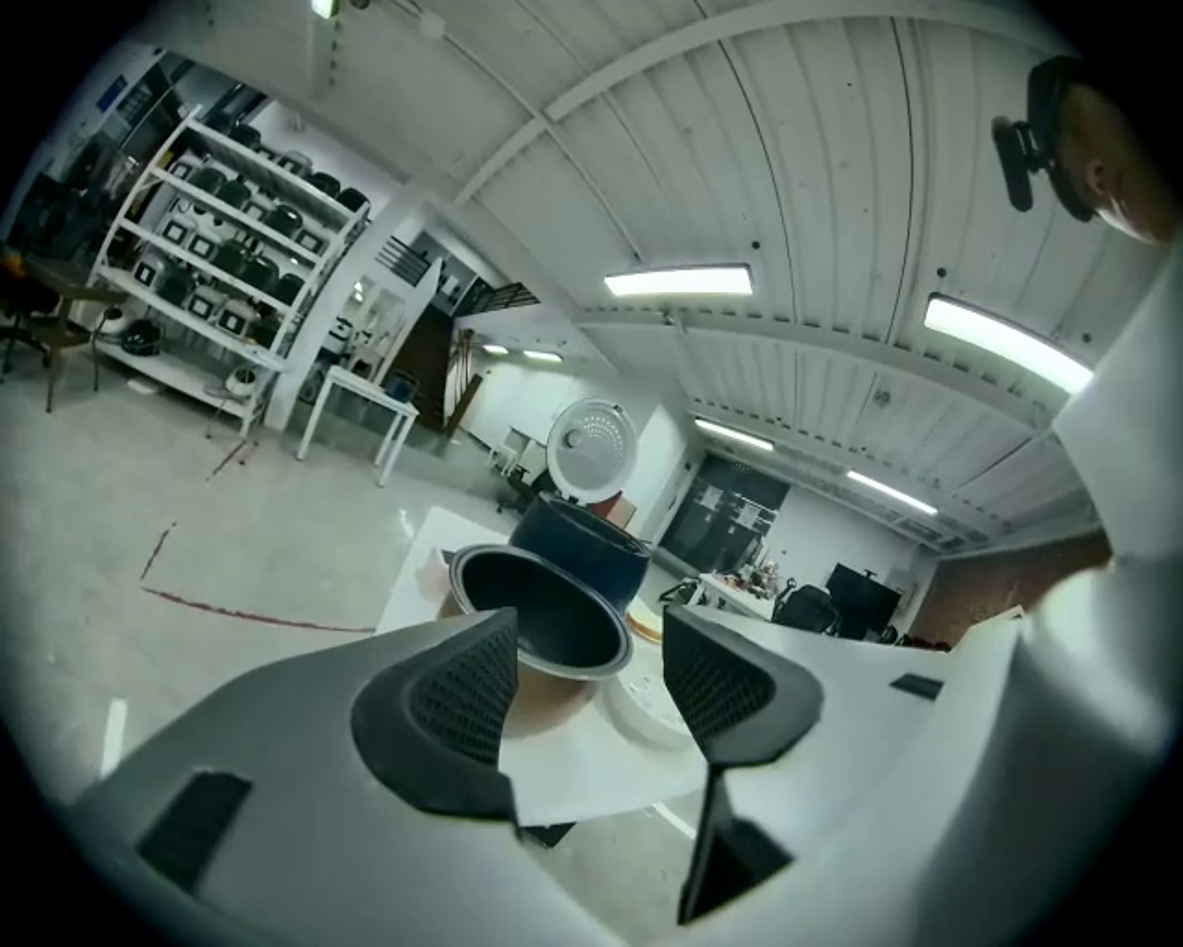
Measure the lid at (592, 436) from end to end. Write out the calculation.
Physical span ≈ 26.4 cm
Edge pixels: (592, 398), (592, 502)
Apparent span = 502 - 398 = 104 px
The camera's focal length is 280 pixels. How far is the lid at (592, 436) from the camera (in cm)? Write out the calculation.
Depth = focal length × physical span / apparent span = 280 × 26.4 / 104 = 71.1 cm
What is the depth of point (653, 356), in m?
3.65
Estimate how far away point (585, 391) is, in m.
4.63
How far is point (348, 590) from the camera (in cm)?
102.0
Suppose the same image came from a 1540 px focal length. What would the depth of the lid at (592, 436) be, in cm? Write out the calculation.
Depth = focal length × physical span / apparent span = 1540 × 26.4 / 104 = 390.9 cm
